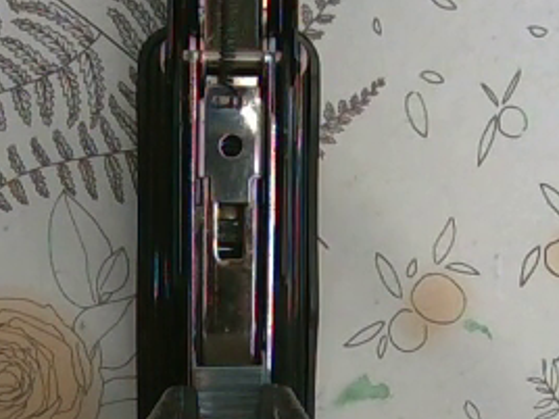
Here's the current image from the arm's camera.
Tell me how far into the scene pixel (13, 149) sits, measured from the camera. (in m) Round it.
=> Around 0.17 m
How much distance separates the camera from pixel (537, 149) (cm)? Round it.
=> Around 18 cm
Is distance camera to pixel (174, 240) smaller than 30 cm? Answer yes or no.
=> Yes
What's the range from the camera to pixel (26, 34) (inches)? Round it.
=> Around 7 in
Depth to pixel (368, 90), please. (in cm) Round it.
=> Around 18 cm
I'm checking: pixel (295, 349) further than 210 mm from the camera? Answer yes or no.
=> No
